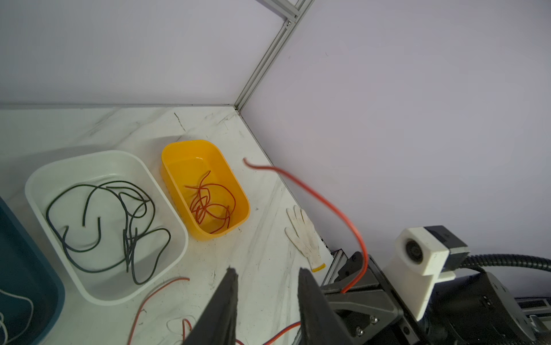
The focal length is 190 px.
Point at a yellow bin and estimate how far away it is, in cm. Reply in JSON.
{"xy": [194, 157], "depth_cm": 56.3}
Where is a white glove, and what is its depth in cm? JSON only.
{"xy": [303, 236], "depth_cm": 68.0}
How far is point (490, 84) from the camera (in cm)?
45.3
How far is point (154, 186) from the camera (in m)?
0.398
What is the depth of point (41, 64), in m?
0.368
